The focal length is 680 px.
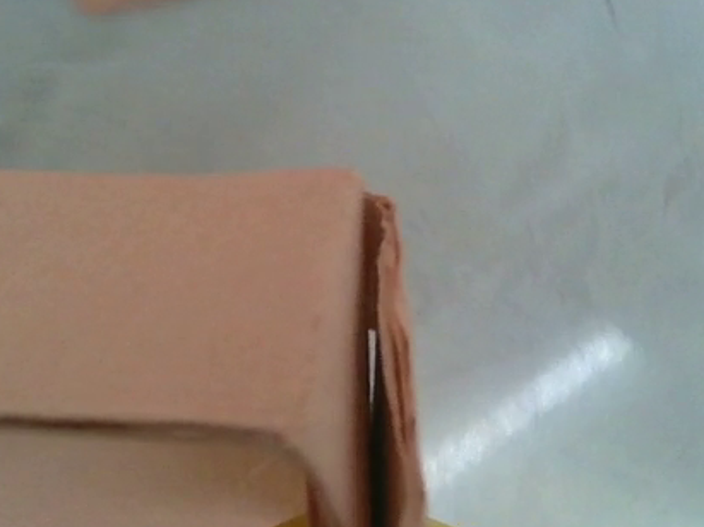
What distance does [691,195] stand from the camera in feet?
0.566

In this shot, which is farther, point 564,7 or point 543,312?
point 543,312

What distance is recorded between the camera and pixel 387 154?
6.79 inches

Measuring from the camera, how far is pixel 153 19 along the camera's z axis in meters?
0.166

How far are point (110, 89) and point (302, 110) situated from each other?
48 mm

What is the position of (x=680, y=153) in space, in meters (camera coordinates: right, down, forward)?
(0.083, -0.028, 0.170)

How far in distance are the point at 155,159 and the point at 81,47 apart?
32mm

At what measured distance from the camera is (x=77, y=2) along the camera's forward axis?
0.541 feet

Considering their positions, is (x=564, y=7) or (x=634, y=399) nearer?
(x=564, y=7)

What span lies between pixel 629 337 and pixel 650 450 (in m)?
0.037

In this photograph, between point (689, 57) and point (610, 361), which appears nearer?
point (689, 57)

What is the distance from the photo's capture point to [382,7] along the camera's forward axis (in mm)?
163

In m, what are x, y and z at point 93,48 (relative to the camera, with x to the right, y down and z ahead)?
(-0.064, -0.053, 0.168)

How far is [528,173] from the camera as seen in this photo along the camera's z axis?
0.172m

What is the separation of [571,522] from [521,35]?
14.1 cm

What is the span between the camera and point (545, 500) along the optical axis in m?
0.199

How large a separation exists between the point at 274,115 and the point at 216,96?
0.015m

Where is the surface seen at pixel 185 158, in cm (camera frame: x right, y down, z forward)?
(-4.3, -2.7, 17.5)

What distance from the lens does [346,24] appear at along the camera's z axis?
164mm

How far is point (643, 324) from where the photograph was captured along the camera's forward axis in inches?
7.17
